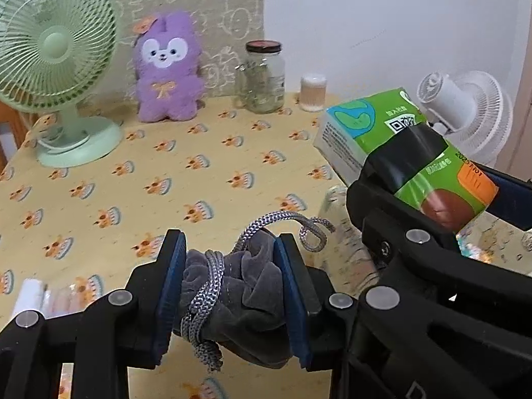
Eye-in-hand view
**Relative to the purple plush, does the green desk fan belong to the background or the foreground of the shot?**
the foreground

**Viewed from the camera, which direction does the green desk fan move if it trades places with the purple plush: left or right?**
right

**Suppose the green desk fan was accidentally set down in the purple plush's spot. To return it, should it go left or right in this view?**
left

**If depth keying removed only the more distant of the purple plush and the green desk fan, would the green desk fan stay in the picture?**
yes

